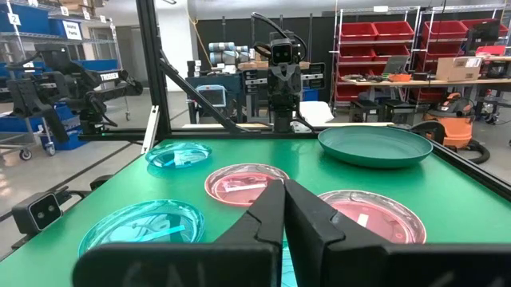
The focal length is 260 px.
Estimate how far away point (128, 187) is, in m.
0.492
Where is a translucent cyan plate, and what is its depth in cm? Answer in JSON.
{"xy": [164, 220], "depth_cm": 38.8}
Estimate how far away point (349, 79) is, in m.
3.227
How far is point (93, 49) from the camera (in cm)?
407.0
